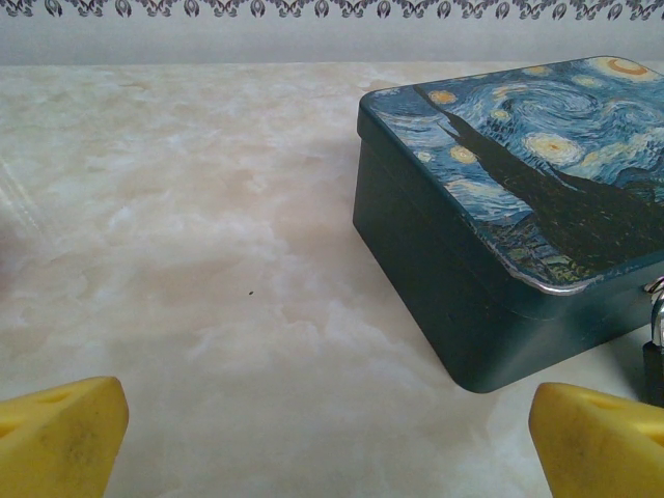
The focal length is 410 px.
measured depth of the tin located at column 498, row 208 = 14 cm
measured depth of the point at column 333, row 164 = 28 cm
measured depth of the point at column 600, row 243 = 13 cm
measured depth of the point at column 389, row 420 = 16 cm
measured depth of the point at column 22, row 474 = 6 cm
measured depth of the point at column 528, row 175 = 15 cm
